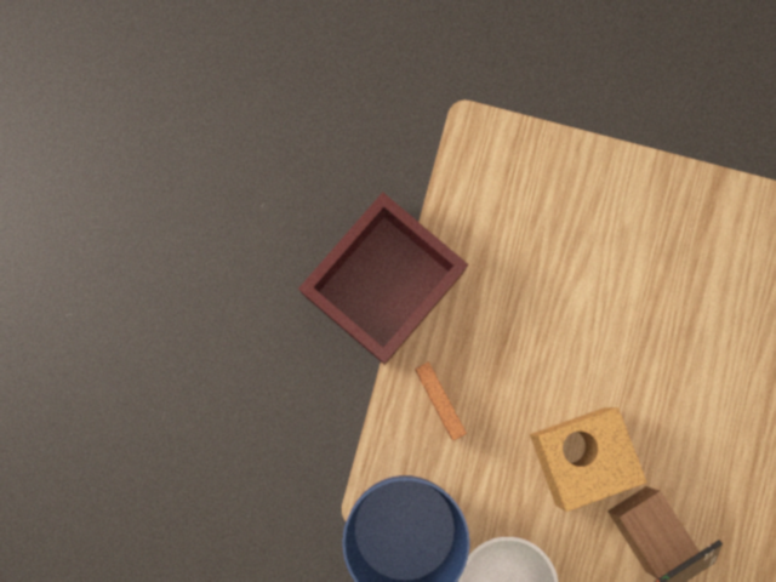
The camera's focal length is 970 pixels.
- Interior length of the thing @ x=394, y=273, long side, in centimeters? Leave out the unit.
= 9.2
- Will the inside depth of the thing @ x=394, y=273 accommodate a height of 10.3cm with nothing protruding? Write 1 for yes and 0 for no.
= 0
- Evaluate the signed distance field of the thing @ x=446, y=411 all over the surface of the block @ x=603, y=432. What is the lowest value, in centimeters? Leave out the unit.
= 5.8
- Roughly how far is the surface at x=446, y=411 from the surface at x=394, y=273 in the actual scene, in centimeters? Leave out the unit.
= 13.3
